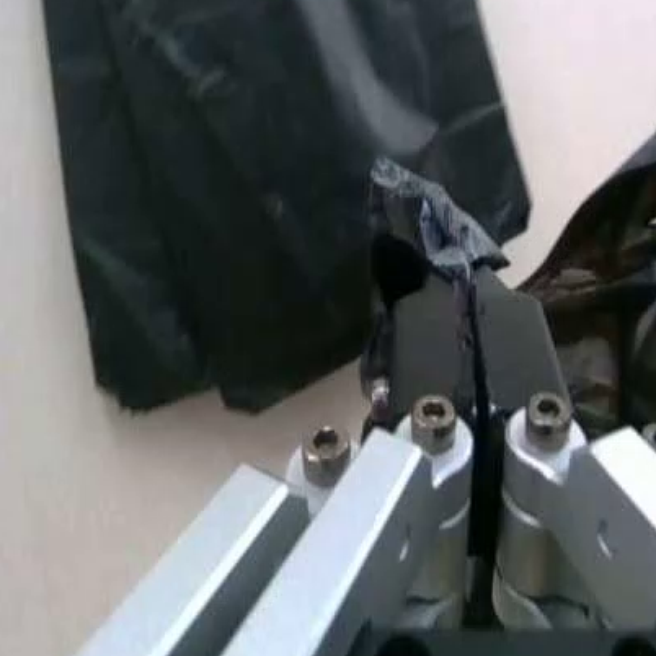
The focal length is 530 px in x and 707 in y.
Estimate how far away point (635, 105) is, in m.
0.605
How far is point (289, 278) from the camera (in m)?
0.376
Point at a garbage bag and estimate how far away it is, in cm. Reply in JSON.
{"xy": [258, 39], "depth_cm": 35.8}
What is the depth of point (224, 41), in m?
0.351
